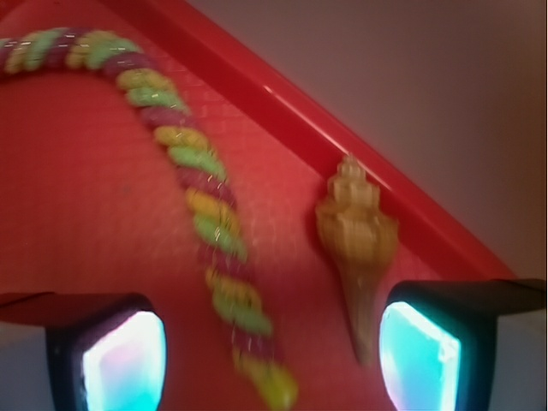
how far away is pixel x=229, y=124 from the camera in this shot
approx. 13.2 centimetres
What's the depth to the tan seashell at x=355, y=240?
approx. 10.8 centimetres
How far away does pixel x=290, y=241 sit from the point where this was shot?
approx. 12.7 centimetres
Tell me the distance from the camera to pixel x=41, y=62.
approx. 12.0 centimetres
What's the distance to pixel x=508, y=188 from the camera position?
approx. 14.4 centimetres
how far apart pixel x=413, y=16 and the tan seashell at x=355, y=240
approx. 14.2 centimetres
Roughly how far is pixel x=508, y=188 from pixel x=342, y=47 in the actual scene?
approx. 11.9 centimetres
depth of pixel x=342, y=47
approx. 14.3 centimetres
